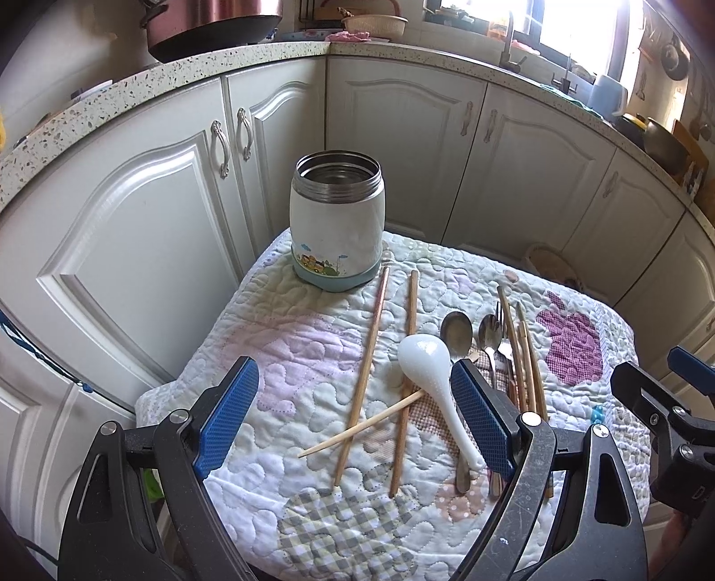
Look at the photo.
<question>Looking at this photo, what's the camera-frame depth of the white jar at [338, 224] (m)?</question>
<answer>around 0.240 m</answer>
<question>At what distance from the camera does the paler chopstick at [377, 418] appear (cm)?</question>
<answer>around 21.2 cm</answer>
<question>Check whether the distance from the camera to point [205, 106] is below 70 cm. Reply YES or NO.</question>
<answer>YES</answer>
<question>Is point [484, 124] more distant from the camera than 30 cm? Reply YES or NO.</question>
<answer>YES</answer>
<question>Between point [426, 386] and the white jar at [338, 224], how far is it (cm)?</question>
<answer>around 16.4 cm</answer>
